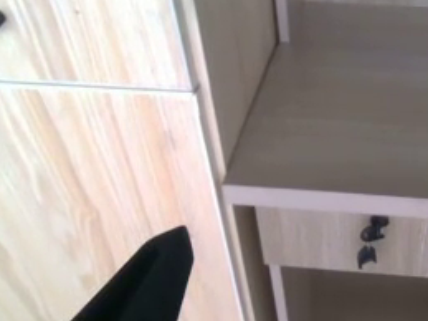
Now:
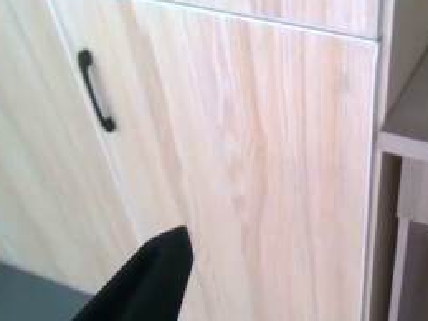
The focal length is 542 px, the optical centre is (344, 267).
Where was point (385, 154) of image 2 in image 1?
[236, 206]
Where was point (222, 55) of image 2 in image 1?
[18, 130]
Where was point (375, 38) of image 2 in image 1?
[191, 89]
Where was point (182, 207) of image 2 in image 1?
[23, 296]
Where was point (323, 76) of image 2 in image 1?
[143, 137]
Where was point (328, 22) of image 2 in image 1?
[132, 79]
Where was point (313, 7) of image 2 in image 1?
[110, 65]
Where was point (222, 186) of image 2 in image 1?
[63, 267]
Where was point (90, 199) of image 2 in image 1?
out of view
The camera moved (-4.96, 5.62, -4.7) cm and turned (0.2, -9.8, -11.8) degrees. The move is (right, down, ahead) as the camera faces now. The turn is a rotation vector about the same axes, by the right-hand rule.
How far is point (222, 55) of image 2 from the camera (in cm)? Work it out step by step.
In image 1: (18, 130)
Lens distortion: small
With the camera's turn undone = (18, 130) rotated by (-0.2, 9.8, 11.8) degrees = (164, 93)
Shift in x = 164 - 222 = -58 px
Pixels from centre = 164 - 344 = -180 px
Depth = (focal length × move right - pixels from centre × move ahead) / shift = (542 × (-4.96) - (-180) × (-4.7)) / (-58) = (-2688.32 - 846) / (-58) = -3534.32 / (-58) = 60.9 cm
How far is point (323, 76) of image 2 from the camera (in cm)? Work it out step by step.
In image 1: (143, 137)
Lens distortion: small
With the camera's turn undone = (143, 137) rotated by (-0.2, 9.8, 11.8) degrees = (271, 117)
Shift in x = 271 - 323 = -52 px
Pixels from centre = 271 - 344 = -73 px
Depth = (focal length × move right - pixels from centre × move ahead) / shift = (542 × (-4.96) - (-73) × (-4.7)) / (-52) = (-2688.32 - 343.1) / (-52) = -3031.42 / (-52) = 58.3 cm
